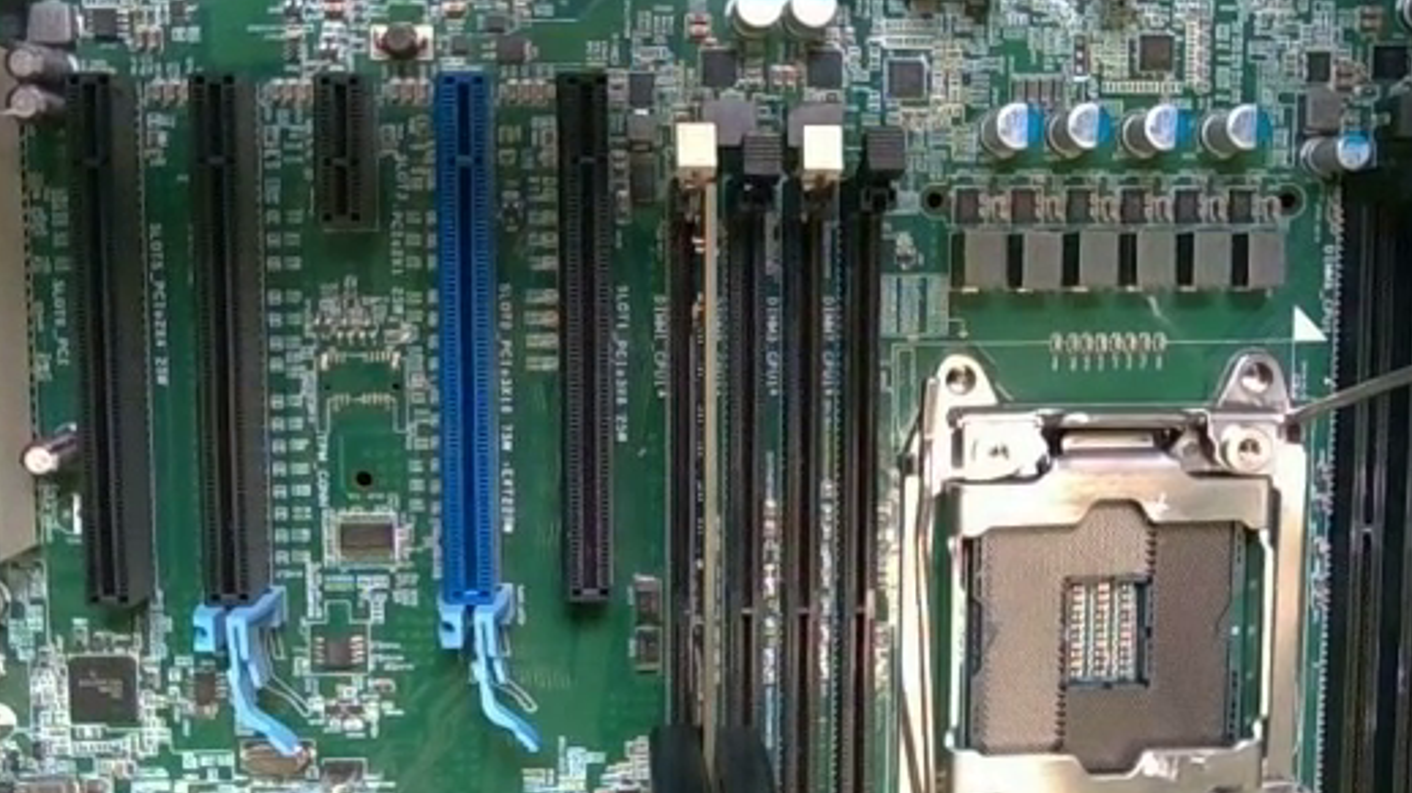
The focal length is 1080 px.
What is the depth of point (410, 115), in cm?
18.9
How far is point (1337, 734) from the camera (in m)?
0.203
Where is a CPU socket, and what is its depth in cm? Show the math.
Location: (1099, 576)
Edge pixels: (898, 621), (1301, 621)
Size in the image = 1301 - 898 = 403 px
Actual size ≈ 7.8 cm
Distance = focal length * actual size / size in the image = 1080 * 7.8 / 403 = 20.9 cm
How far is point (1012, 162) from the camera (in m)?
0.194
